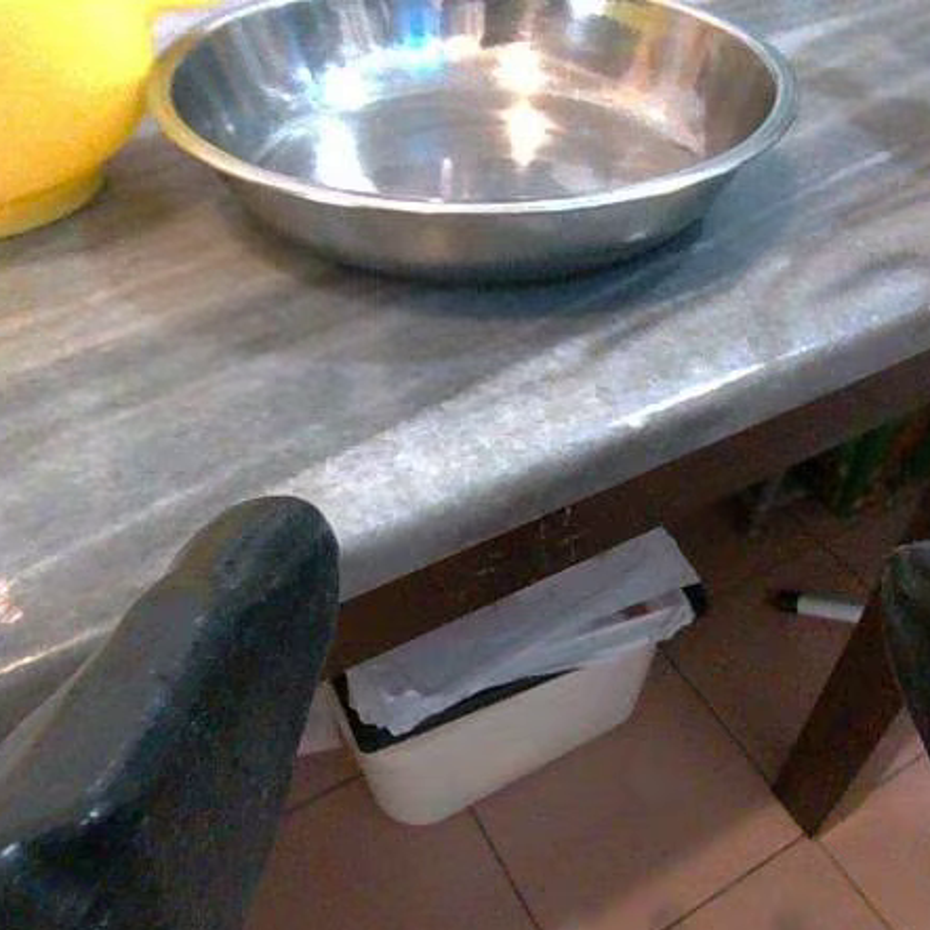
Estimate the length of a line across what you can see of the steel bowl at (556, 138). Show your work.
Real span: about 14.0 cm
Opposite edges: (171, 138), (775, 138)
Span in pixels = 775 - 171 = 604 px
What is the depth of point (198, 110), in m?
0.215
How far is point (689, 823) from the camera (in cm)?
86.9
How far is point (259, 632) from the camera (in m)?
0.077
